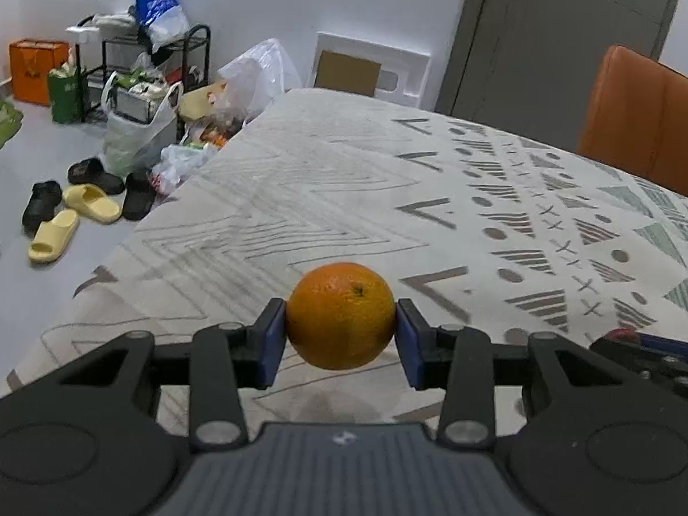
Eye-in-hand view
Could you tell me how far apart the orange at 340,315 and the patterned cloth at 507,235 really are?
21.3 centimeters
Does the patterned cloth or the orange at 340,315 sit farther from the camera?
the patterned cloth
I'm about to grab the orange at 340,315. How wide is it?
3.6 centimeters
